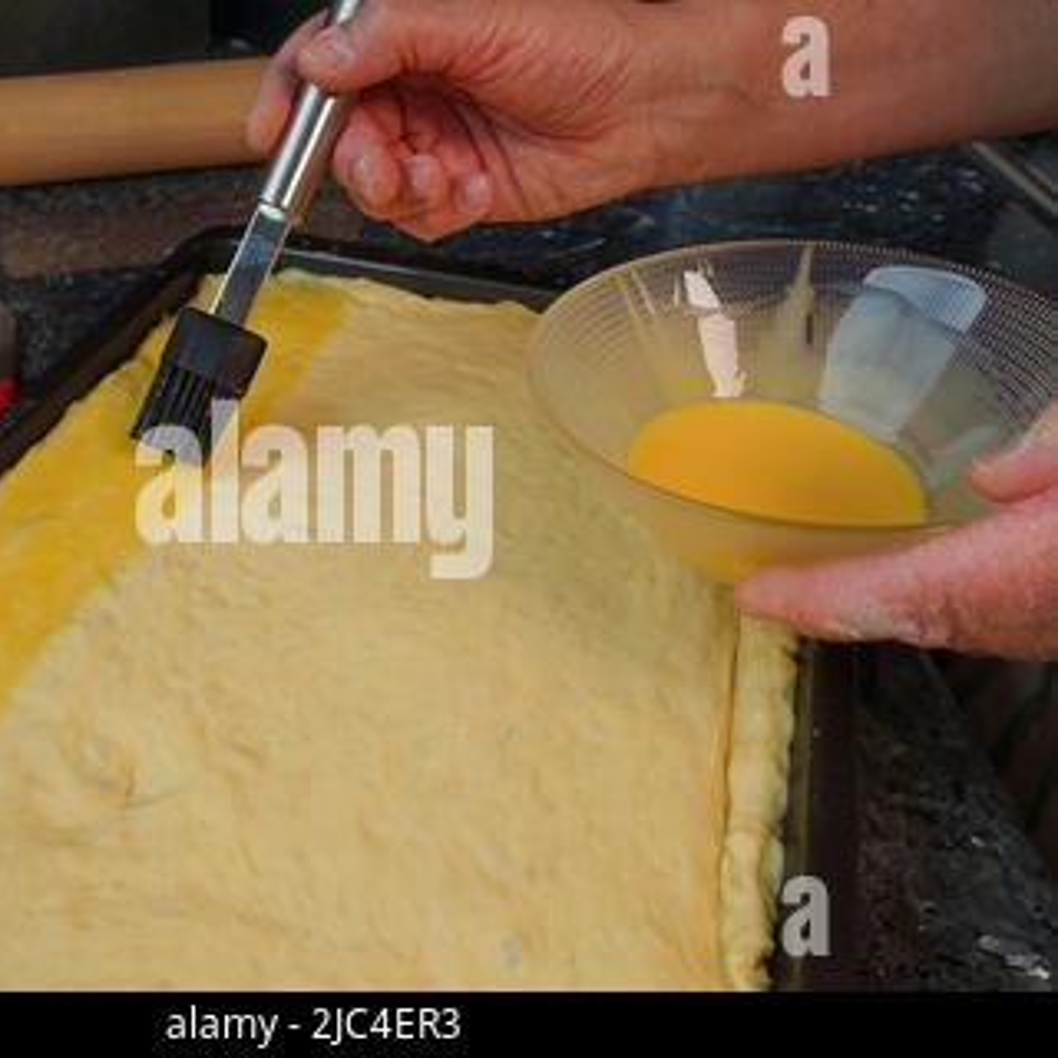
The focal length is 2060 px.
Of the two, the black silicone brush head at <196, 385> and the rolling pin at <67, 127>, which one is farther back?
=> The rolling pin.
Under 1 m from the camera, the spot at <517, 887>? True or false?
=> True.
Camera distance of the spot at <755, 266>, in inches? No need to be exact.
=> 37 in.
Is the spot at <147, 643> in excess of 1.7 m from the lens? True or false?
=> False.
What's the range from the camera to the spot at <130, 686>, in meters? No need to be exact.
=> 0.83 m.
